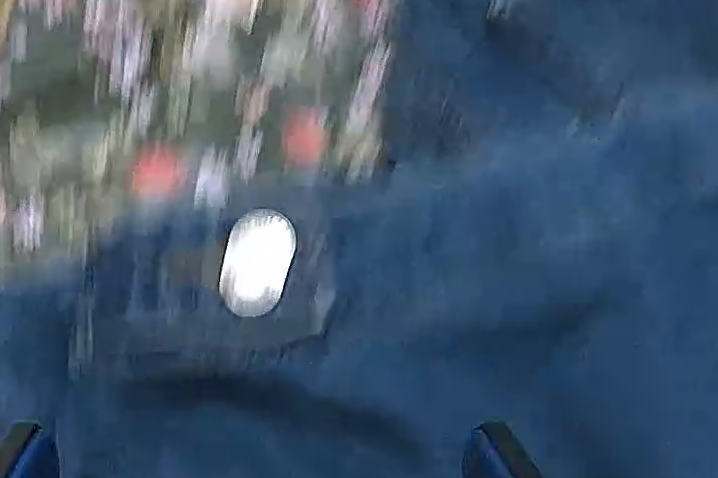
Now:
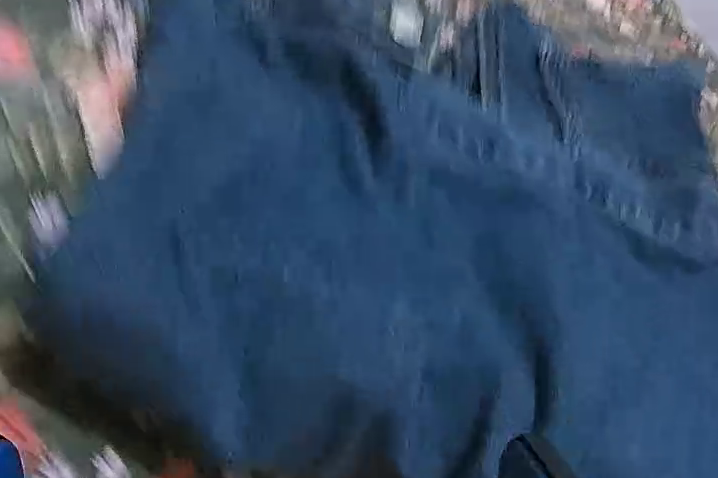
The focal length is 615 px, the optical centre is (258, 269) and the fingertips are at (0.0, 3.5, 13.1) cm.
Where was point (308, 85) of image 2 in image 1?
[178, 416]
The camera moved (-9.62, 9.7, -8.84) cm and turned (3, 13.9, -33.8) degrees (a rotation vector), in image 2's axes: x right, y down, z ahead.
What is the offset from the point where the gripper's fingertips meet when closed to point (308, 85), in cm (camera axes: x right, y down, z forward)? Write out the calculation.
In image 1: (178, 416)
Lens distortion: small
Corrected for the turn = (178, 416) rotated by (-3, -13.9, 33.8) degrees = (-62, 340)
Shift in x = -62 − 308 = -370 px
Pixels from centre = -62 − 258 = -320 px
Depth = (focal length × move right − pixels from centre × move ahead) / shift = (615 × (-9.62) − (-320) × (-8.84)) / (-370) = (-5916.3 − 2828.8) / (-370) = -8745.1 / (-370) = 23.6 cm
Right of the camera ≈ 2.0 cm
Down from the camera ≈ -7.3 cm
Offset = (right, down, depth) − fingertips = (2.0, -7.3, 23.6) − (0.0, 3.5, 13.1) = (2.0, -10.8, 10.5) cm
Between the fingers? no
